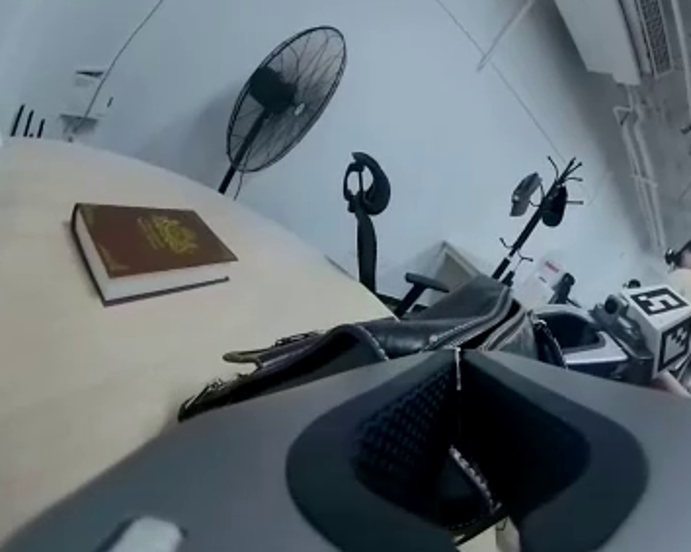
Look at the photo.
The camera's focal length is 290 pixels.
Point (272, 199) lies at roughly 184 centimeters from the camera.
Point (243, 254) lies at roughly 65 centimeters from the camera.
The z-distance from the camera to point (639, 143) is 171 centimeters.
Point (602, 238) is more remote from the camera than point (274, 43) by 172 centimeters.
